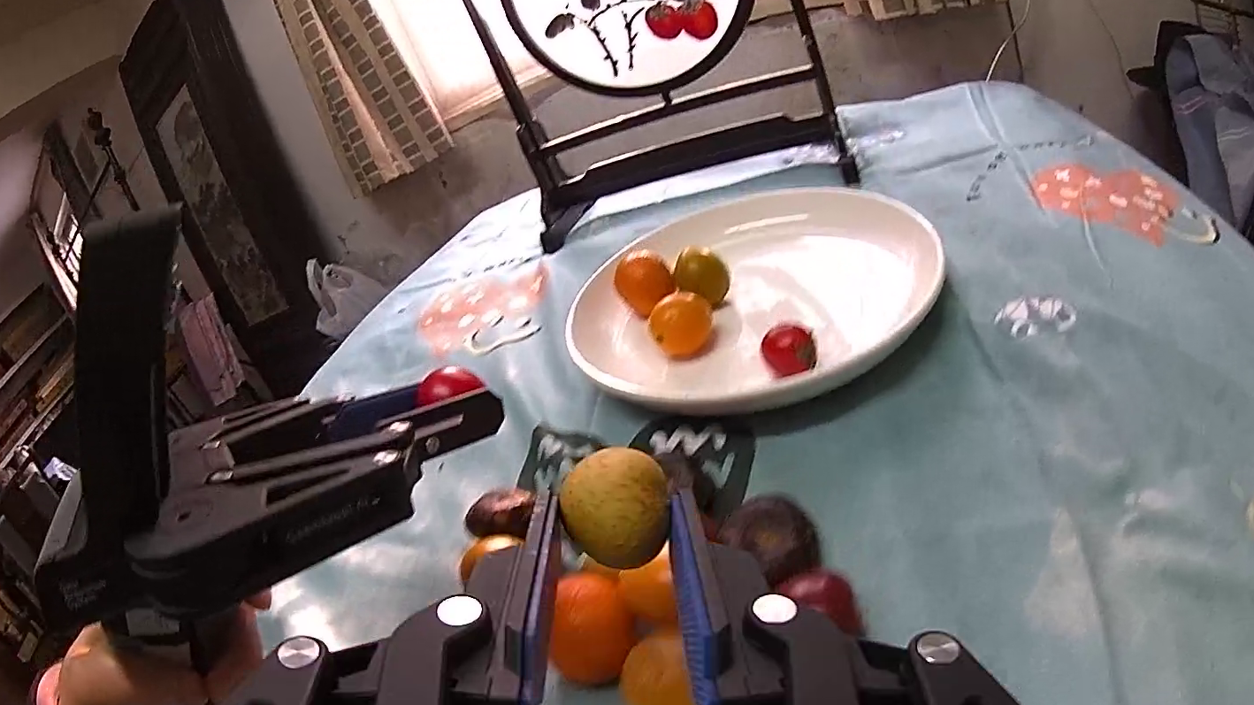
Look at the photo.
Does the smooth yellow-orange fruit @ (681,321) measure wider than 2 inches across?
No
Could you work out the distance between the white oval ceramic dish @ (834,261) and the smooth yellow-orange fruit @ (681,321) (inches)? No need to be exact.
5 inches
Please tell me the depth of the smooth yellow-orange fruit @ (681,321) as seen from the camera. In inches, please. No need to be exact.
13 inches
